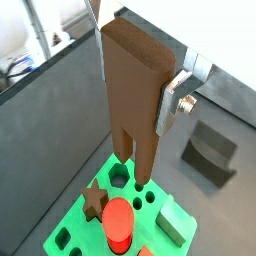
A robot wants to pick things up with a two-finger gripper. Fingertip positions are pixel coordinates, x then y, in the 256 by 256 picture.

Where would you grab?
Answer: [[166, 238], [178, 215]]

